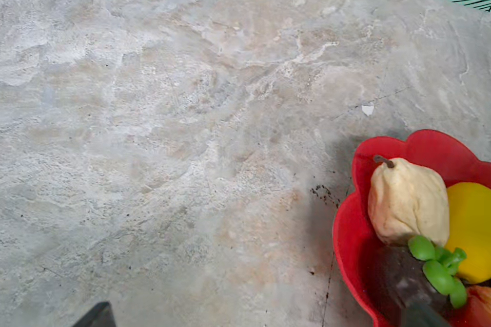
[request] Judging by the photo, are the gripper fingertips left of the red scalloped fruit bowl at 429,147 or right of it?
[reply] left
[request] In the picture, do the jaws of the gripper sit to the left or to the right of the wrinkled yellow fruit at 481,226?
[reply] left
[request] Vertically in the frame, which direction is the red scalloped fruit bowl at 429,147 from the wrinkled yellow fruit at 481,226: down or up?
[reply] up
